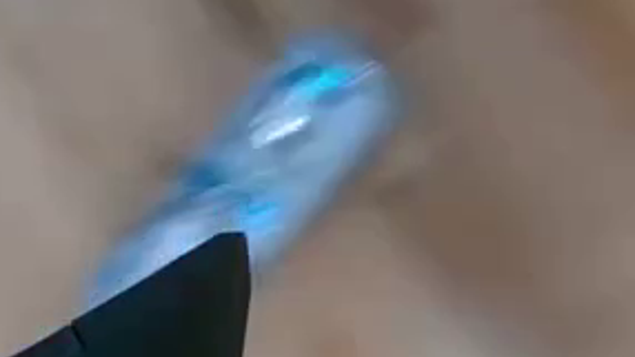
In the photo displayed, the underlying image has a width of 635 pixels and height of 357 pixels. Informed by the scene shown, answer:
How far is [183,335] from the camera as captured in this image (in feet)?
0.269

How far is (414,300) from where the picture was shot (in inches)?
13.59

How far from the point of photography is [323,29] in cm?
35.3

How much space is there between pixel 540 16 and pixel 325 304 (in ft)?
0.570

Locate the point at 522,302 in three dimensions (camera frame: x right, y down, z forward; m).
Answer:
(0.098, 0.059, 0.337)

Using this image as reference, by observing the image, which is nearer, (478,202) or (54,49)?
(478,202)

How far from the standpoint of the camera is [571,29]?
332 mm

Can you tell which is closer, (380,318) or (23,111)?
(380,318)

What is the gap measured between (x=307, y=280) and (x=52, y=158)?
0.465ft

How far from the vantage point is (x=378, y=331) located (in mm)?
348

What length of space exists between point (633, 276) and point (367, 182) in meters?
0.134

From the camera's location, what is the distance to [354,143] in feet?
1.144

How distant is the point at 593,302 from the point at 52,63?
291mm

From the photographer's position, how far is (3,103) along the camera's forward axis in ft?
1.247

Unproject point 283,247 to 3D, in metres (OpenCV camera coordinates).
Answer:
(-0.015, 0.033, 0.356)

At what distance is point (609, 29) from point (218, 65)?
19.1cm

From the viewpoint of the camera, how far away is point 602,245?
0.330 metres

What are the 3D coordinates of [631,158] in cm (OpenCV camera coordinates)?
(15.0, -0.9, 32.8)

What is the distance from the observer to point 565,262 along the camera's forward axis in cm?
33.3

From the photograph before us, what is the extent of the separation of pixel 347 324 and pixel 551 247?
104 mm

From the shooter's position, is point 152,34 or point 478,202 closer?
point 478,202
